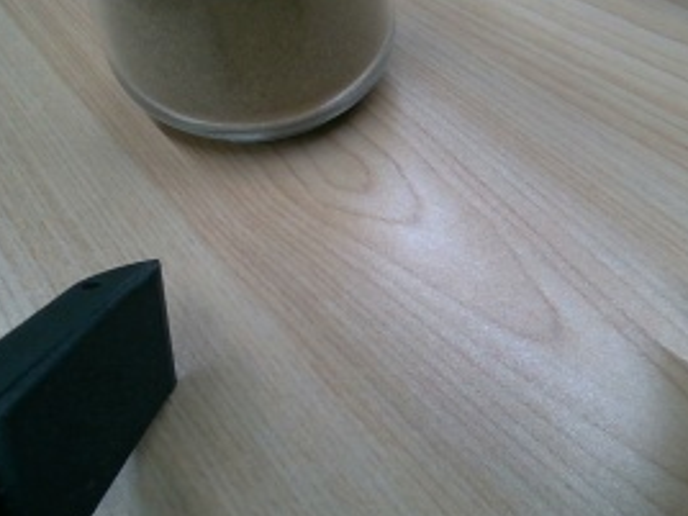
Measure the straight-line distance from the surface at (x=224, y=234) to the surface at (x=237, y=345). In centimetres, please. 3.0 cm
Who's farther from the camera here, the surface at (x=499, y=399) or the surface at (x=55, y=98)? The surface at (x=55, y=98)
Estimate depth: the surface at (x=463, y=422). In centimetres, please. 10.7 cm
